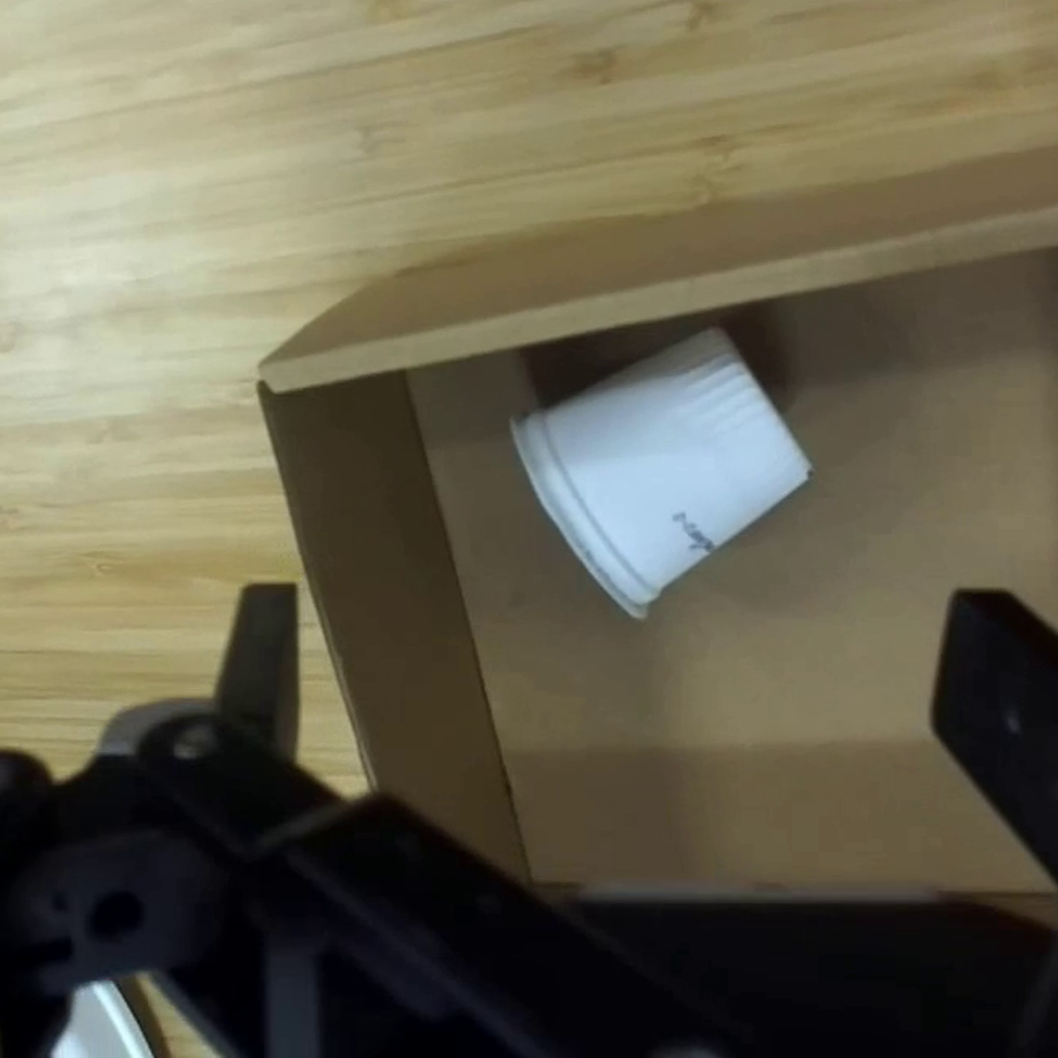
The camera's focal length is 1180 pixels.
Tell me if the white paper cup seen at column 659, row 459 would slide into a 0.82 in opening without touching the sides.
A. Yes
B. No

B

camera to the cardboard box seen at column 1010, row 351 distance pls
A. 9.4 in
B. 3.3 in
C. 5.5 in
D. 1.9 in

A

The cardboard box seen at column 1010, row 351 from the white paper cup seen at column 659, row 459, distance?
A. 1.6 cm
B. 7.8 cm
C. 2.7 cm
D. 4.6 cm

B

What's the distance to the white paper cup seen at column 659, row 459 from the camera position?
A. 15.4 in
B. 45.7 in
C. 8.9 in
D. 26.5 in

C

